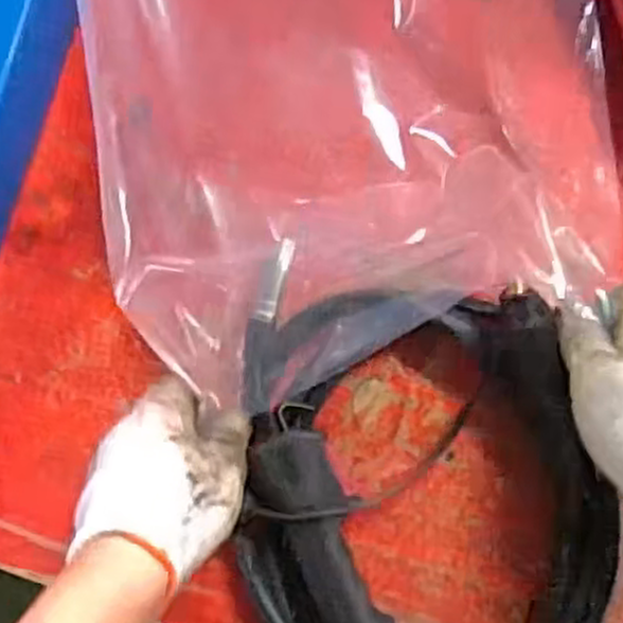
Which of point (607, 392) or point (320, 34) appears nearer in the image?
point (607, 392)

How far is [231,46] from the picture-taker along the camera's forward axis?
0.566 m

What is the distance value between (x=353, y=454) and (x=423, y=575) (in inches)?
3.71

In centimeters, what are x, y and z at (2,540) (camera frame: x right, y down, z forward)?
(-20.4, 15.3, 57.7)

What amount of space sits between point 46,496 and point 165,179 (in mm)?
223

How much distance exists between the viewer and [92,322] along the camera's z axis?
22.32 inches

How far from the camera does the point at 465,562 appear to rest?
55.0cm

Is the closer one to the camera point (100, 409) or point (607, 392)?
point (607, 392)

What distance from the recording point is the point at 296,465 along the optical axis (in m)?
0.518

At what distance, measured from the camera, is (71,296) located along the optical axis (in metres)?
0.566

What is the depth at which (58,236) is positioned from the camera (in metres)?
0.563

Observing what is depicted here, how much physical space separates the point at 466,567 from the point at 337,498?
0.350ft

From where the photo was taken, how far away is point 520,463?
53.9 cm

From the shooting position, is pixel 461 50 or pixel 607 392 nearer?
pixel 607 392

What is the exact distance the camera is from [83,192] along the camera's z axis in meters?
0.559

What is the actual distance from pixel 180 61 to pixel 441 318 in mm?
234

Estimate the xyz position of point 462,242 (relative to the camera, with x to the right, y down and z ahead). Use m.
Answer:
(0.097, -0.044, 0.539)

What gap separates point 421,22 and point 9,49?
25.0cm

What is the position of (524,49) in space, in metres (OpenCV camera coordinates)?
(0.138, -0.168, 0.544)

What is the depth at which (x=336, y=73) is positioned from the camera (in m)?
0.561
